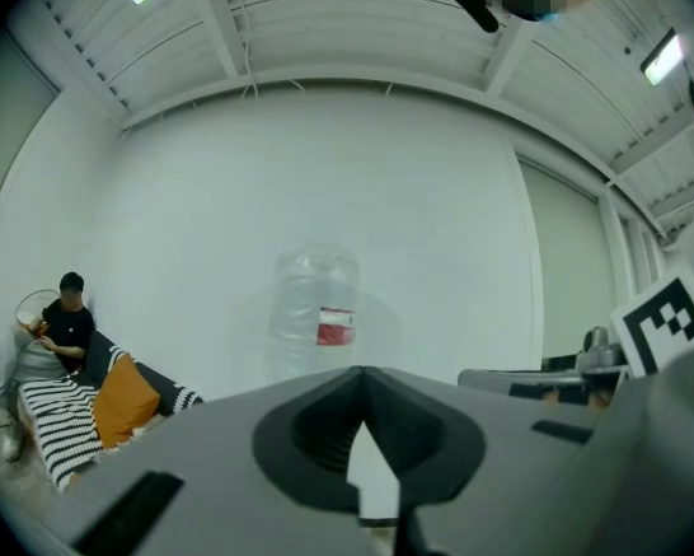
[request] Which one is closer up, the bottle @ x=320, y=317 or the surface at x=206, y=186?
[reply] The bottle @ x=320, y=317.
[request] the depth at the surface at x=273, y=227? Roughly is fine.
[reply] ~868 millimetres.
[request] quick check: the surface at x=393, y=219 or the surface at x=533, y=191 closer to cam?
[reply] The surface at x=393, y=219.
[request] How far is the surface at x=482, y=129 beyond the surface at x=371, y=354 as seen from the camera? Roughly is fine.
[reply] ~240 millimetres.
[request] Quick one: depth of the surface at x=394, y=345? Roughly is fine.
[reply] ~734 millimetres.
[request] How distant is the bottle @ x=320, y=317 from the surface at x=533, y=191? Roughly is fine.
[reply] ~1782 millimetres.
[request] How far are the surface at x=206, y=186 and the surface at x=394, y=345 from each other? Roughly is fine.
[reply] ~1341 millimetres.
